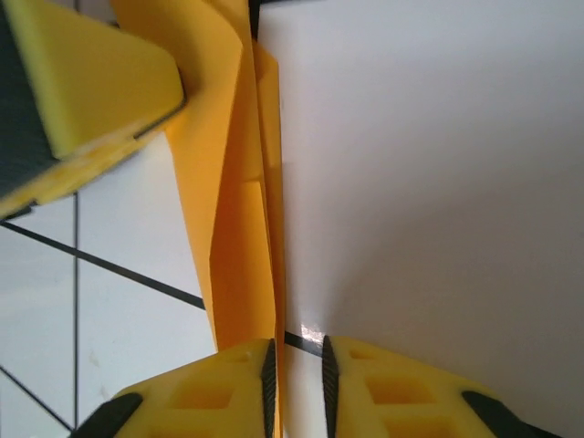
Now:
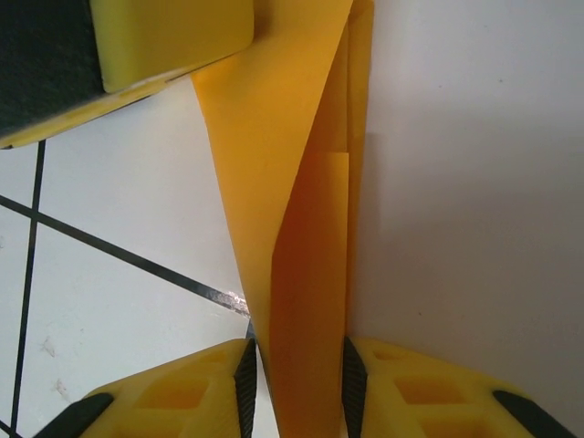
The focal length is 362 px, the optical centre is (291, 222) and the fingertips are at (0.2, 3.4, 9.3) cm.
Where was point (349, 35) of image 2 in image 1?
[258, 88]
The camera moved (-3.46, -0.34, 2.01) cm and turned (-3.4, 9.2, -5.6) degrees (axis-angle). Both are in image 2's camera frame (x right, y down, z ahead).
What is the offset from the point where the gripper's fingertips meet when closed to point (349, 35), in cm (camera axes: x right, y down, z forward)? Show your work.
Match in image 1: (258, 88)
Lens distortion: small
Without the rotation = (258, 88) rotated by (3.4, -9.2, 5.6) degrees = (212, 54)
Disparity in x = 212 - 349 = -137 px
Pixels from centre = 212 - 291 = -79 px
Depth = (focal length * move right - pixels from centre * move ahead) / disparity = (362 * (-3.46) - (-79) * 2.01) / (-137) = (-1252.52 - (-158.79)) / (-137) = -1093.73 / (-137) = 8.0 cm
Right of the camera = (x - centre x) * depth / focal length = (349 - 291) * 8.0 / 362 = 1.3 cm
Down from the camera = (y - centre y) * depth / focal length = (35 - 222) * 8.0 / 362 = -4.1 cm
Offset = (right, down, depth) - fingertips = (1.3, -4.1, 8.0) - (0.2, 3.4, 9.3) = (1.1, -7.5, -1.3) cm
If I closed now, would that point be between the fingertips? no
